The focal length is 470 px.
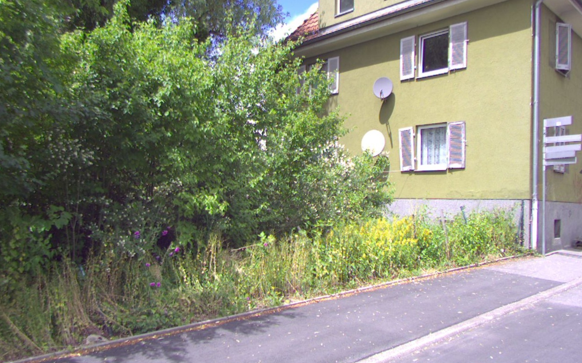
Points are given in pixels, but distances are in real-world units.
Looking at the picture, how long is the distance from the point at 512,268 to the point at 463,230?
122cm

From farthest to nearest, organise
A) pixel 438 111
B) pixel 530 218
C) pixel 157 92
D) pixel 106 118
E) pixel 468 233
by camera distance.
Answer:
pixel 438 111 > pixel 530 218 > pixel 468 233 > pixel 157 92 > pixel 106 118

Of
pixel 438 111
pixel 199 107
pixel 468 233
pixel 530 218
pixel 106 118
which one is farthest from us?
pixel 438 111

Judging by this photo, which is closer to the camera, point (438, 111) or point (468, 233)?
point (468, 233)

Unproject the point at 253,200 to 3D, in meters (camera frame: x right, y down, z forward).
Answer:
(-0.59, 0.28, 7.15)

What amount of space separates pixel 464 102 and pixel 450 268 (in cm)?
621

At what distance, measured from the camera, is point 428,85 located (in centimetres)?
1467

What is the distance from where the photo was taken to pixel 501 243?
11.9 m

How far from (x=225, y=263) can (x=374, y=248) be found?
9.71 ft

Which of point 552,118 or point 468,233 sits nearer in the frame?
point 468,233

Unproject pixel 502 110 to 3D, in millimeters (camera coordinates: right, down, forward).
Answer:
(5536, -1814, 13239)

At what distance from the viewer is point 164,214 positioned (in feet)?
21.6

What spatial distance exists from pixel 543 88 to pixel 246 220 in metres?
9.99

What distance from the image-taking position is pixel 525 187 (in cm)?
1279

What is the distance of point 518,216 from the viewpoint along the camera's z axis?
12.8 metres

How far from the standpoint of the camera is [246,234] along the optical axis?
7275 mm

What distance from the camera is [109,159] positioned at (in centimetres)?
614

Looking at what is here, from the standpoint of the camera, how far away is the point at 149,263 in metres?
6.03

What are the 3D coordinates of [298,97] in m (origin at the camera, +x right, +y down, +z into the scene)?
(0.10, -1.29, 7.54)

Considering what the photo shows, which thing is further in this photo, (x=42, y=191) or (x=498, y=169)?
(x=498, y=169)

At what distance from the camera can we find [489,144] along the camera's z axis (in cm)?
1346

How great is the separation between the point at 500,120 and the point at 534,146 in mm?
1073

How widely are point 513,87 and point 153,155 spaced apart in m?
10.3
